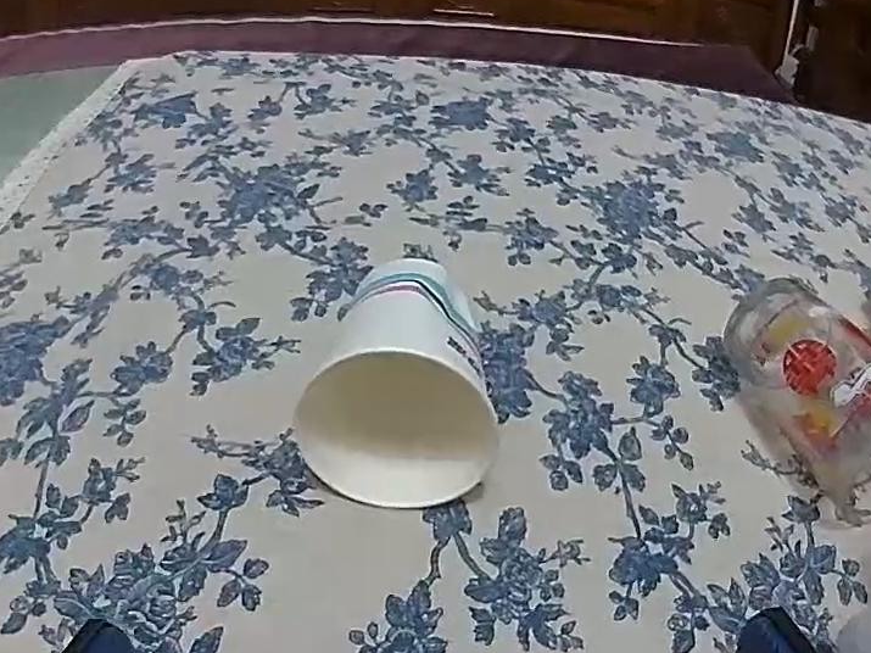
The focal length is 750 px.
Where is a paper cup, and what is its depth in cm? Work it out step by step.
Location: (394, 420)
Endpoints: (333, 349), (495, 436)
Apparent span = sqrt((495 - 333)^2 + (436 - 349)^2) = 184 px
Physical span ≈ 6.2 cm
Distance from the camera = focal length * physical span / apparent span = 750 * 6.2 / 184 = 25.3 cm
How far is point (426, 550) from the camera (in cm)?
26.4
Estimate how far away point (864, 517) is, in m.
0.283
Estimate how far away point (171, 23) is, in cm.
112.5
